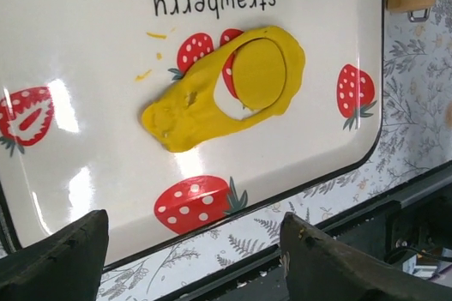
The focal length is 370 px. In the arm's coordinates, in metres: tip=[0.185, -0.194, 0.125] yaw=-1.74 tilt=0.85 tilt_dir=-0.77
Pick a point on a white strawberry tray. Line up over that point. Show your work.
White strawberry tray: pixel (75, 30)
Spot straight below the gripper: (100, 169)
Gap right in the image ≈ -0.012 m
Gap up in the image ≈ 0.086 m
Image right, in the arm's axes = (cos(yaw), sin(yaw)) = (cos(-1.74), sin(-1.74)) = (-0.168, -0.986)
Image up, in the arm's axes = (-sin(yaw), cos(yaw)) = (0.986, -0.168)
Move = gap right × image right + gap up × image up = -0.012 × (-0.168, -0.986) + 0.086 × (0.986, -0.168) = (0.087, -0.003) m
Goal = tip + move = (0.185, -0.194) + (0.087, -0.003) = (0.272, -0.197) m
Length of the move = √(0.087² + (-0.003)²) = 0.087 m
Already lined up (within 0.02 m)? 0.087 ≥ 0.02, so no
